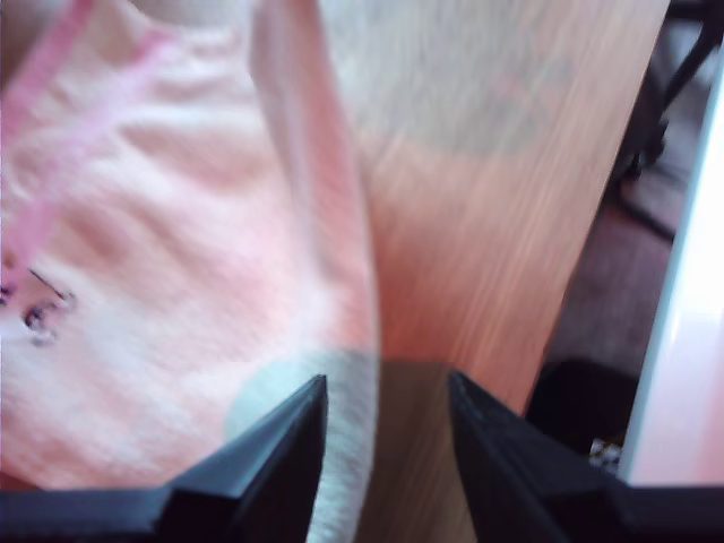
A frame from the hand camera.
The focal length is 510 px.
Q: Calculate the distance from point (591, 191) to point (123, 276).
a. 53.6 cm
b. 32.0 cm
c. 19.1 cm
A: c
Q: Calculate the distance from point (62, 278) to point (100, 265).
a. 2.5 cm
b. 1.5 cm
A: b
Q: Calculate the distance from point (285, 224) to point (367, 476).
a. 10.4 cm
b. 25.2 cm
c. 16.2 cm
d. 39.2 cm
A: a
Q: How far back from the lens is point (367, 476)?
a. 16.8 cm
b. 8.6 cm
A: a
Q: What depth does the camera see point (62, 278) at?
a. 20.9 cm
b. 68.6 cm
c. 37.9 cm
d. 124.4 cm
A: a
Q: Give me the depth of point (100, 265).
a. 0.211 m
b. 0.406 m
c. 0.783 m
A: a
